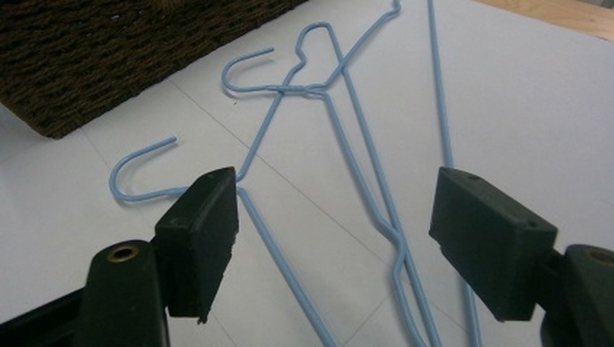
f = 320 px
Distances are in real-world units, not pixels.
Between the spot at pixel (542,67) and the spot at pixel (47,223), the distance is 16.4 in.
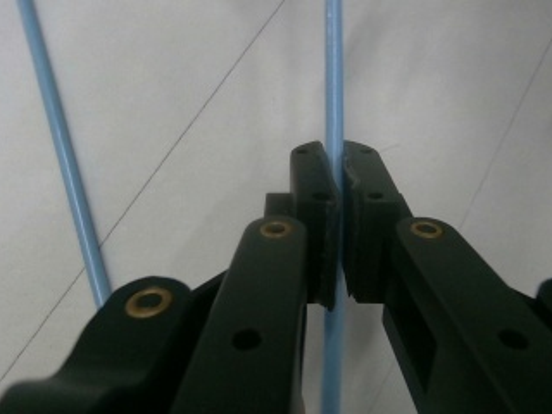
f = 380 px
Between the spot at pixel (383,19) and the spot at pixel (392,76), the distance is 0.9 in.
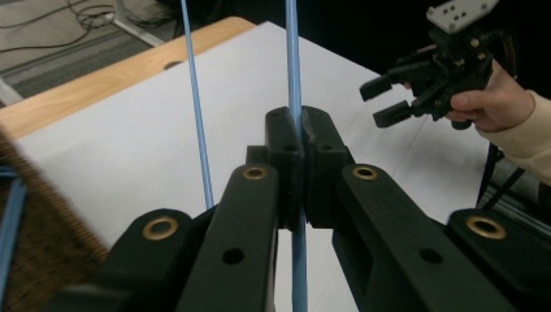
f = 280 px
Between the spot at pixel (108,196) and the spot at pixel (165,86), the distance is 8.1 in.
